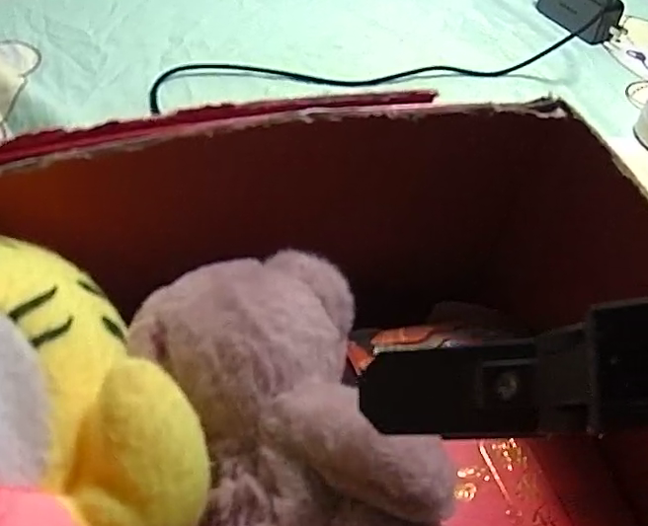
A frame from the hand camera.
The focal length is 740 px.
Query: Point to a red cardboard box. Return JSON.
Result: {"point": [607, 246]}
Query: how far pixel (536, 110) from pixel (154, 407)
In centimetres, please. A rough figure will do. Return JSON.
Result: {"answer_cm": 18}
